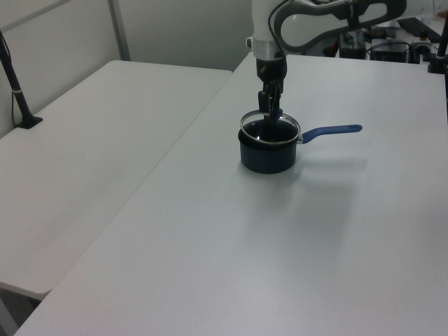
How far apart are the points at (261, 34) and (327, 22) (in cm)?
18.7
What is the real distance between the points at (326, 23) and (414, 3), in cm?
16.9
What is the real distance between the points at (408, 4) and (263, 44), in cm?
32.2
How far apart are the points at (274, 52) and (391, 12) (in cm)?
28.1
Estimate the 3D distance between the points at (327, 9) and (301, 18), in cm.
5.4
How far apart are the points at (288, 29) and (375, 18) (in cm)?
17.0
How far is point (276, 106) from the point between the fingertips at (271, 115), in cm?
3.4
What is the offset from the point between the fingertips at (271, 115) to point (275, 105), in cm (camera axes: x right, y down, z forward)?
1.1, -3.0, 1.2
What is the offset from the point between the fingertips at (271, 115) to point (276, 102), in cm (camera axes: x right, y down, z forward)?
1.2, -3.7, 0.6
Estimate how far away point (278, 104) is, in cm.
117.5
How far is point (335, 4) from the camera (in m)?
0.849
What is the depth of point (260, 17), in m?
0.978
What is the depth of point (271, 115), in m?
1.125
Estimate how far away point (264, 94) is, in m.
1.060
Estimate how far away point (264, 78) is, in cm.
106.8
